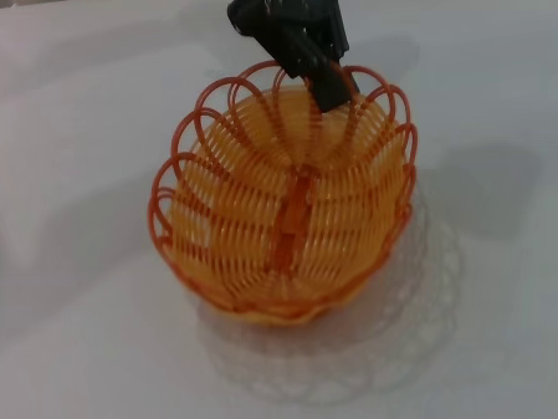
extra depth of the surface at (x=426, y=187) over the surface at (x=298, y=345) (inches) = 4
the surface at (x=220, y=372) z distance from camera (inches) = 13
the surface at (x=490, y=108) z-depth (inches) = 20
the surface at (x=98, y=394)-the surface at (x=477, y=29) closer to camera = surface at (x=98, y=394)
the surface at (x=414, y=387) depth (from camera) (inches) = 12
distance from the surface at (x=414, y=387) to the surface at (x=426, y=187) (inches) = 6
